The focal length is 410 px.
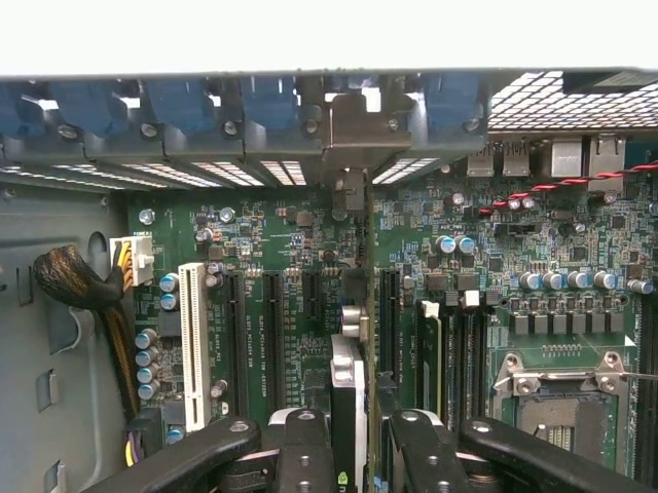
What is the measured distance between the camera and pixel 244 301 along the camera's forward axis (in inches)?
8.38

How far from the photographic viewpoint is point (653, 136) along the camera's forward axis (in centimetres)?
18.8

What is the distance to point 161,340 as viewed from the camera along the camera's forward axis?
0.215m

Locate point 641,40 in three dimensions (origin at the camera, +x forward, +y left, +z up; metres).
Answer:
(0.062, -0.048, 0.033)

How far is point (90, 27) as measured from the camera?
0.194 ft

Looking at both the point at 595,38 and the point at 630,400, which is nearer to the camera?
the point at 595,38

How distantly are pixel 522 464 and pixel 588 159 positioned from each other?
15.0 cm

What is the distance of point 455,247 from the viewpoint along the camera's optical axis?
214 millimetres

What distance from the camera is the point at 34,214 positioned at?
151mm

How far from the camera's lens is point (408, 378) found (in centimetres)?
21.8

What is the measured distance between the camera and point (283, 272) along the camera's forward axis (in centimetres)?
21.4

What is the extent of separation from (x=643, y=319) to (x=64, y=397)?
0.950 feet

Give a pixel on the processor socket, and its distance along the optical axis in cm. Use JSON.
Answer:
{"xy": [560, 406], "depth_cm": 22.0}

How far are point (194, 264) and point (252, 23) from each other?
0.158 m

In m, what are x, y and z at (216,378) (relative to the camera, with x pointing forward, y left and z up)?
(0.216, 0.060, -0.068)

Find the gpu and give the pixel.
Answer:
[350,385]

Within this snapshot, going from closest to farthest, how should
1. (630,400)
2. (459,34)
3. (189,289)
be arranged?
(459,34) → (189,289) → (630,400)

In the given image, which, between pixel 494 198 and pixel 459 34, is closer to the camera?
pixel 459 34

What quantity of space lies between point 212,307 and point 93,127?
134 millimetres
